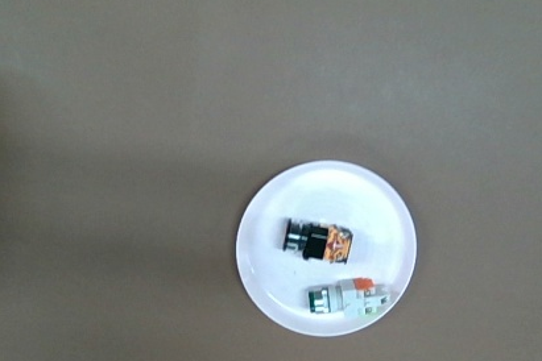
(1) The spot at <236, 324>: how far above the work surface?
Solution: It's 0 mm up.
